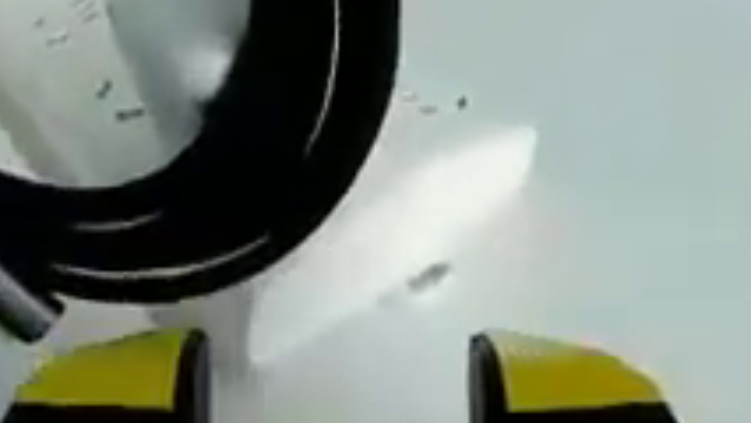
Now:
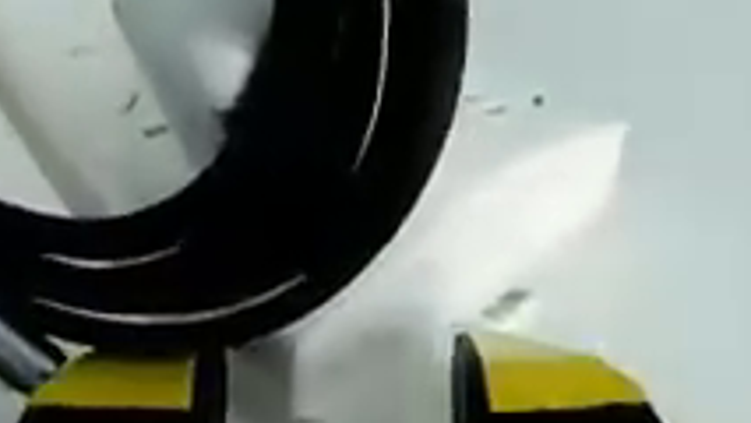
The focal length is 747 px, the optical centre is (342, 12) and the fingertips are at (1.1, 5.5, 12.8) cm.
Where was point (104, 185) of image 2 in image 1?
[83, 166]
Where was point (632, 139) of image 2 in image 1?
[544, 141]
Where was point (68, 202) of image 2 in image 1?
[45, 172]
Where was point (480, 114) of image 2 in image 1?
[411, 111]
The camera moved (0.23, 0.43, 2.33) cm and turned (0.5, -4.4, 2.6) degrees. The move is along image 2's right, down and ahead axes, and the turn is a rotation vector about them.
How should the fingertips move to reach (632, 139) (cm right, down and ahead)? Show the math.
Same point in image 1: (544, 141)
Lens distortion: too large to triangulate
Estimated depth ≈ 19.4 cm
Right of the camera ≈ 8.1 cm
Down from the camera ≈ 3.5 cm
From the fingertips = (right, down, depth) − fingertips = (8.1, 3.5, 19.4) − (1.1, 5.5, 12.8) = (7.0, -2.0, 6.6) cm
Between the fingers? no
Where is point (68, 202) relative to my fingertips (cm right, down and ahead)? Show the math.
Same point in image 1: (45, 172)
Lens distortion: too large to triangulate
Estimated depth ≈ 16.6 cm
Right of the camera ≈ -6.5 cm
Down from the camera ≈ 4.5 cm
From the fingertips = (right, down, depth) − fingertips = (-6.5, 4.5, 16.6) − (1.1, 5.5, 12.8) = (-7.6, -1.0, 3.8) cm
Between the fingers? no
